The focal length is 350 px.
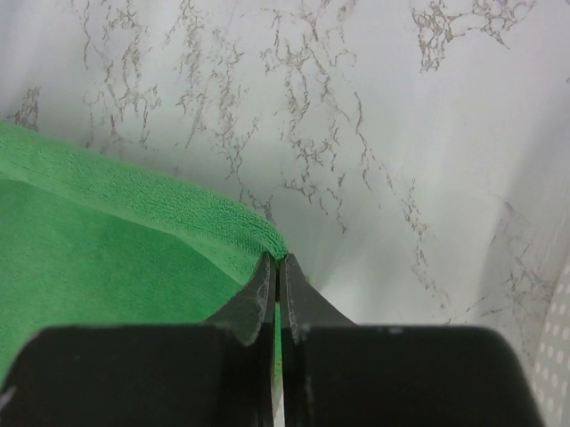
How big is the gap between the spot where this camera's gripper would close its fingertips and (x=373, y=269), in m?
0.097

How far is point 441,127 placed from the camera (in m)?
0.228

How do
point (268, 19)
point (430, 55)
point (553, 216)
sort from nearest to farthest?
point (553, 216) < point (430, 55) < point (268, 19)

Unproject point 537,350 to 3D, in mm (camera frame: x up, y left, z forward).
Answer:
(-79, -148, 200)

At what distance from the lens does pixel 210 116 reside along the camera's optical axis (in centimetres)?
25.9

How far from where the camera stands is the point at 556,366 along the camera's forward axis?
195 mm

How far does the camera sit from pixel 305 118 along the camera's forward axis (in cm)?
24.6

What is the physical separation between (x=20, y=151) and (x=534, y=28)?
324 mm

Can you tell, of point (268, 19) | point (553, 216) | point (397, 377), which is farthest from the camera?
point (268, 19)

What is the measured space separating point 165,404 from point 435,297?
0.215 meters

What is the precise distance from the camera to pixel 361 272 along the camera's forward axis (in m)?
0.225

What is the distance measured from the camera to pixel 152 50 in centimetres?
27.7

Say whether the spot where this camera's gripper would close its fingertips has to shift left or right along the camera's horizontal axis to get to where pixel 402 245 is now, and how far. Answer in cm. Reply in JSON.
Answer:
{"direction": "right", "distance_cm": 7.8}

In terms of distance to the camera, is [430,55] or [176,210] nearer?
[176,210]

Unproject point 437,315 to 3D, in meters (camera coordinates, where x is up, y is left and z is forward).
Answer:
(-0.062, -0.095, 0.213)

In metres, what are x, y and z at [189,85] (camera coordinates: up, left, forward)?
(0.099, 0.072, 0.266)

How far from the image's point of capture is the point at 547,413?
0.193 metres

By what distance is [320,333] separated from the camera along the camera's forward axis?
0.114ft

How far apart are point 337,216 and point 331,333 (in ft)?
0.660

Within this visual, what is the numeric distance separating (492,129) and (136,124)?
254 millimetres

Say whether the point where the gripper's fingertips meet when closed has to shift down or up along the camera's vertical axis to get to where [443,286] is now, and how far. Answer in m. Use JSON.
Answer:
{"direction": "down", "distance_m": 0.024}

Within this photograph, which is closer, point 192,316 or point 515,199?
point 515,199

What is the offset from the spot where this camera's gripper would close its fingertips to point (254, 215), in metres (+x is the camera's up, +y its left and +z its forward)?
(0.020, 0.011, 0.010)

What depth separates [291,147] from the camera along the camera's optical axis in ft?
0.803

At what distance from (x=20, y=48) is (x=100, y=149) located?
0.130 meters

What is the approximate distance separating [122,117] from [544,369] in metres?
0.330
